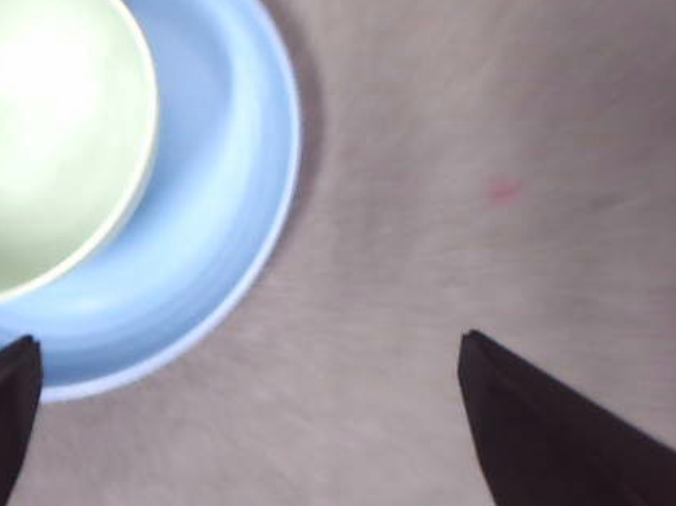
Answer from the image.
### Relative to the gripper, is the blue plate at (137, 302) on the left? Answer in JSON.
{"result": true}

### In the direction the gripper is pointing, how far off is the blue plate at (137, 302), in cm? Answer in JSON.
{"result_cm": 15.5}

